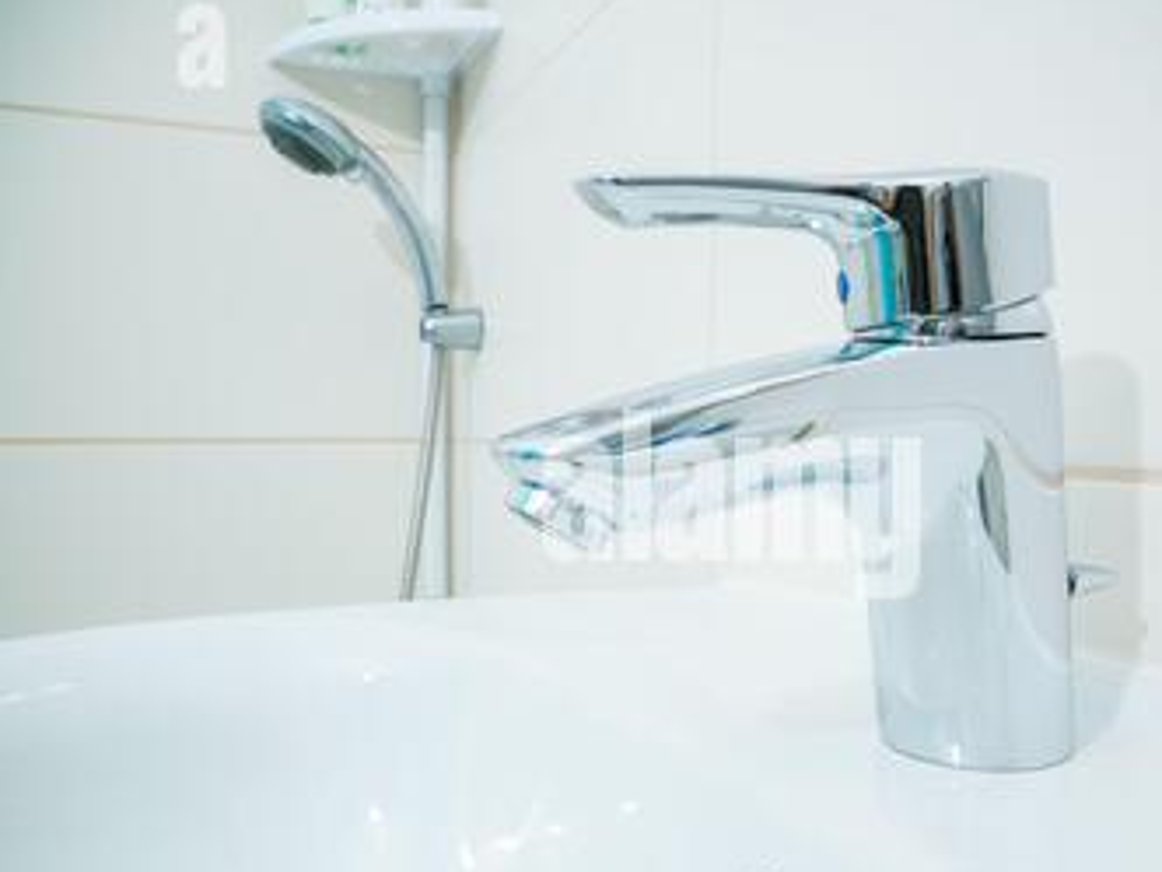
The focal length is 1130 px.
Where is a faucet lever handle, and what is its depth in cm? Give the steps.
Location: (876, 236)
Edges: (579, 187), (1051, 264)
Size in the image = √((1051 - 579)² + (264 - 187)²) = 478 px
Real size ≈ 13.5 cm
Depth = focal length · real size / size in the image = 1130 · 13.5 / 478 = 31.9 cm
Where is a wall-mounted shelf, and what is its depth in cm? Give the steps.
Location: (393, 43)
Edges: (274, 50), (498, 33)
Size in the image = √((498 - 274)² + (50 - 33)²) = 225 px
Real size ≈ 19.4 cm
Depth = focal length · real size / size in the image = 1130 · 19.4 / 225 = 97.4 cm
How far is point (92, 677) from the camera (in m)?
0.440
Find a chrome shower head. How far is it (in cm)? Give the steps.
Location: (355, 162)
Edges: (278, 99), (446, 302)
Size in the image = √((446 - 278)² + (302 - 99)²) = 264 px
Real size ≈ 19.5 cm
Depth = focal length · real size / size in the image = 1130 · 19.5 / 264 = 83.5 cm
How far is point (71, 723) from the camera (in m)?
0.426
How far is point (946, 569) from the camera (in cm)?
33.7
